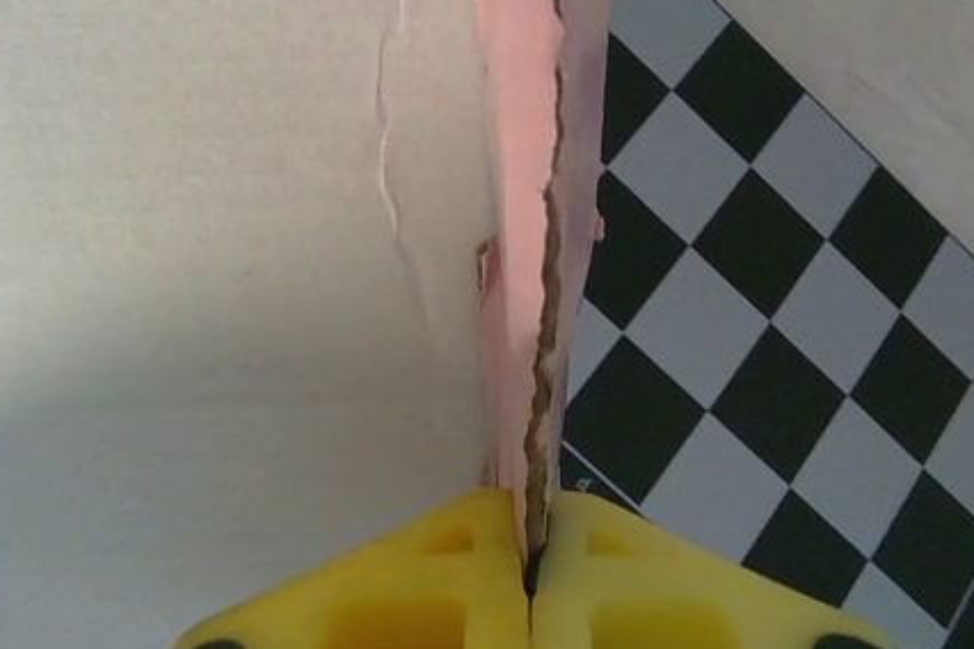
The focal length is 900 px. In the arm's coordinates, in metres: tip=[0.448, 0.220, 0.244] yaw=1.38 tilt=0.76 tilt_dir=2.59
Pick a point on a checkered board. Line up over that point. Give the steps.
Checkered board: at (812, 387)
Spot straight below the gripper: (311, 467)
Error right in the image ≈ 0.168 m
Error up in the image ≈ 0.025 m
Image right, in the arm's axes = (cos(yaw), sin(yaw)) = (cos(1.38), sin(1.38)) = (0.190, 0.982)
Image up, in the arm's axes = (-sin(yaw), cos(yaw)) = (-0.982, 0.190)
Move = error right × image right + error up × image up = 0.168 × (0.190, 0.982) + 0.025 × (-0.982, 0.190) = (0.007, 0.170) m
Goal = tip + move = (0.448, 0.220) + (0.007, 0.170) = (0.455, 0.390) m
Length of the move = √(0.007² + 0.170²) = 0.170 m
Lined up to begin with (within 0.02 m)? 0.170 ≥ 0.02, so no
